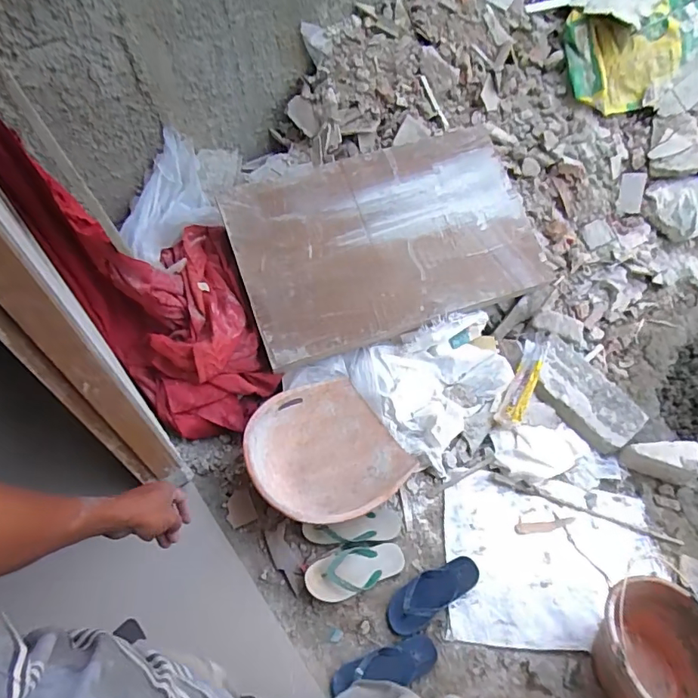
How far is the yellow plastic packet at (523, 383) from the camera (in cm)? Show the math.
Opposite edges: (539, 344), (505, 425)
Physical size ≈ 28.5 cm
Size in the image = sqrt((539 - 505)^2 + (425 - 344)^2) = 88 px
Focal length ≈ 500 px
Depth = focal length * physical size / size in the image = 500 * 28.5 / 88 = 161.9 cm
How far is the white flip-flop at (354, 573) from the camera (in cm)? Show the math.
Opposite edges: (308, 592), (401, 549)
Physical size ≈ 26.3 cm
Size in the image = sqrt((401 - 308)^2 + (592 - 549)^2) = 102 px
Depth = focal length * physical size / size in the image = 500 * 26.3 / 102 = 128.9 cm
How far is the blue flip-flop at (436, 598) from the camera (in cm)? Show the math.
Opposite edges: (389, 628), (471, 559)
Physical size ≈ 26.7 cm
Size in the image = sqrt((471 - 389)^2 + (628 - 559)^2) = 107 px
Depth = focal length * physical size / size in the image = 500 * 26.7 / 107 = 124.8 cm
